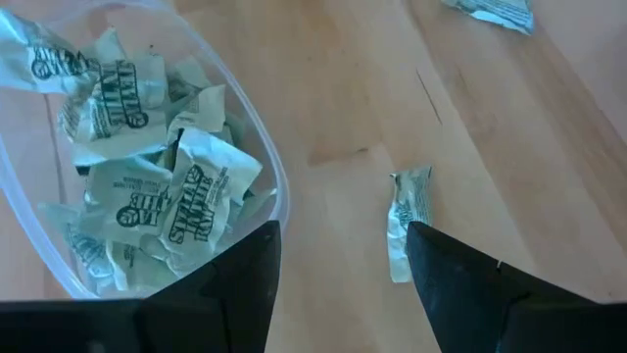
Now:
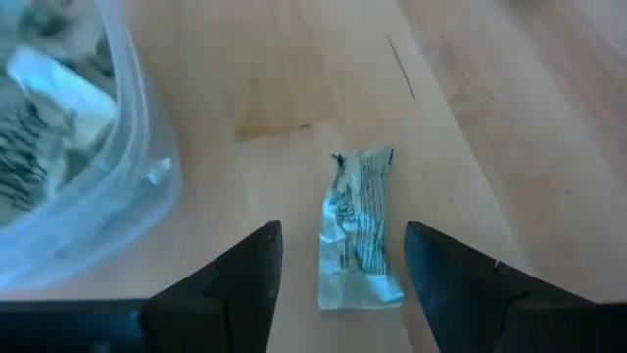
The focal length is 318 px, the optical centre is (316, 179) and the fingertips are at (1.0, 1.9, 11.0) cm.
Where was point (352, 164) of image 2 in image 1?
[406, 182]
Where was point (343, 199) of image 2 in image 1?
[404, 209]
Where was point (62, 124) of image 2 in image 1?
[218, 178]
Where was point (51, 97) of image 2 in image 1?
[209, 160]
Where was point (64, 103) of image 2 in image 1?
[217, 163]
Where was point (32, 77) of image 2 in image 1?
[196, 147]
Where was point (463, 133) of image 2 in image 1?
[477, 150]
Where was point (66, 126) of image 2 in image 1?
[221, 179]
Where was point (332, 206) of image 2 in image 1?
[395, 213]
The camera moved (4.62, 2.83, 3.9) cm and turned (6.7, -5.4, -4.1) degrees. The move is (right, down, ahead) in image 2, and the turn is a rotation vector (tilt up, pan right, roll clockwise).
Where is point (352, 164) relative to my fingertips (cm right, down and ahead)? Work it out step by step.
In image 1: (406, 182)
Lens distortion: small
Corrected for the turn = (406, 182) rotated by (-6.7, 5.4, 4.1) degrees = (439, 228)
Disparity in x = 439 - 352 = 87 px
Pixels from centre = 439 - 316 = 123 px
Depth = (focal length * move right - pixels from centre * move ahead) / disparity = (318 * 4.62 - 123 * 3.9) / 87 = (1469.16 - 479.7) / 87 = 989.46 / 87 = 11.4 cm
Right of the camera = (x - centre x) * depth / focal length = (352 - 316) * 11.4 / 318 = 1.3 cm
Down from the camera = (y - centre y) * depth / focal length = (164 - 179) * 11.4 / 318 = -0.5 cm
Offset = (right, down, depth) - fingertips = (1.3, -0.5, 11.4) - (1.0, 1.9, 11.0) = (0.3, -2.4, 0.4) cm
Between the fingers? no
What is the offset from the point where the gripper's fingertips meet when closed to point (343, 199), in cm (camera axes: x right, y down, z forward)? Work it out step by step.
In image 1: (404, 209)
Lens distortion: small
Corrected for the turn = (404, 209) rotated by (-6.7, 5.4, 4.1) degrees = (435, 256)
Disparity in x = 435 - 343 = 92 px
Pixels from centre = 435 - 316 = 119 px
Depth = (focal length * move right - pixels from centre * move ahead) / disparity = (318 * 4.62 - 119 * 3.9) / 92 = (1469.16 - 464.1) / 92 = 1005.06 / 92 = 10.9 cm
Right of the camera = (x - centre x) * depth / focal length = (343 - 316) * 10.9 / 318 = 0.9 cm
Down from the camera = (y - centre y) * depth / focal length = (199 - 179) * 10.9 / 318 = 0.7 cm
Offset = (right, down, depth) - fingertips = (0.9, 0.7, 10.9) - (1.0, 1.9, 11.0) = (-0.1, -1.2, -0.1) cm
Between the fingers? maybe
